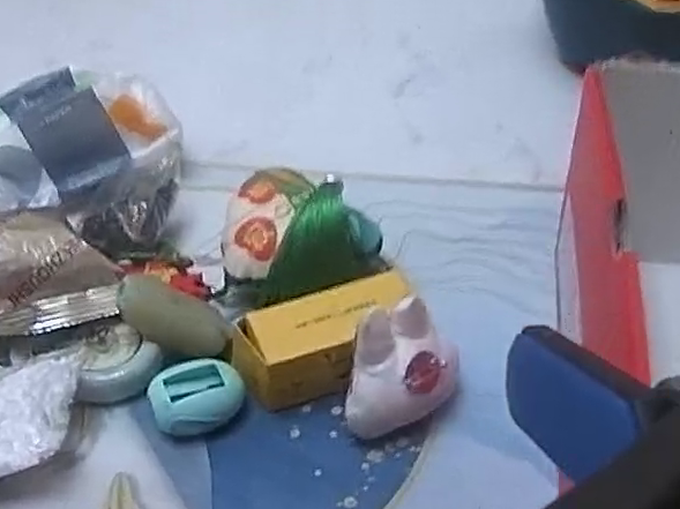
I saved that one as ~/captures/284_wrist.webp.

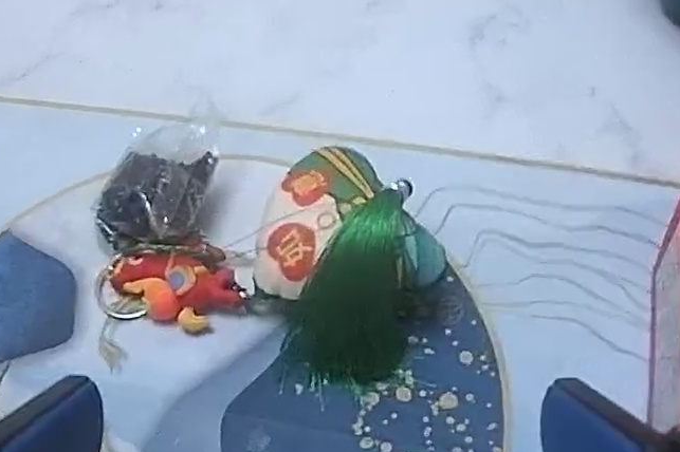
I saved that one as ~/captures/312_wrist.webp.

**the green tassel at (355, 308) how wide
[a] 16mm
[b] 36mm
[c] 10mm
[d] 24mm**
[b] 36mm

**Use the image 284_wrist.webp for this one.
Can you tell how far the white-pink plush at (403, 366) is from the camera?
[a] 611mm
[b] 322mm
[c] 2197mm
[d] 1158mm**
[b] 322mm

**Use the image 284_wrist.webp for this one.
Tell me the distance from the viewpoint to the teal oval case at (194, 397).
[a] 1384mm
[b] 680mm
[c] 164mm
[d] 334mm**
[d] 334mm

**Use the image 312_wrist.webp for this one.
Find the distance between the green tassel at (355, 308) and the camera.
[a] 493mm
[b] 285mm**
[b] 285mm

